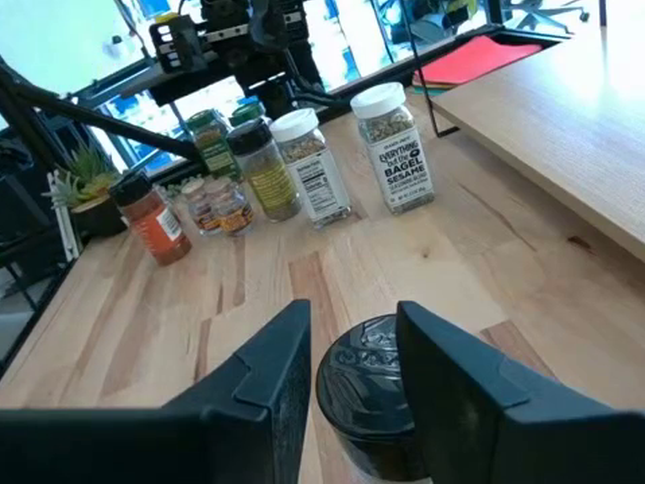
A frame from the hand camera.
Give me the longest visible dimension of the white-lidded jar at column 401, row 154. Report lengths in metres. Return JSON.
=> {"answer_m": 0.111}
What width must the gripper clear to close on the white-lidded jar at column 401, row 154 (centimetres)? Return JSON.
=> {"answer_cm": 4.5}
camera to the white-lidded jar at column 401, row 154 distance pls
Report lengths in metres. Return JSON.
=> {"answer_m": 0.372}
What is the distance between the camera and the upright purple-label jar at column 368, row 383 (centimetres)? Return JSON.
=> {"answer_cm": 12.2}
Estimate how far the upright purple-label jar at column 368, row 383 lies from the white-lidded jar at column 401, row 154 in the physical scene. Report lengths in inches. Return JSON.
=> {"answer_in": 11.1}
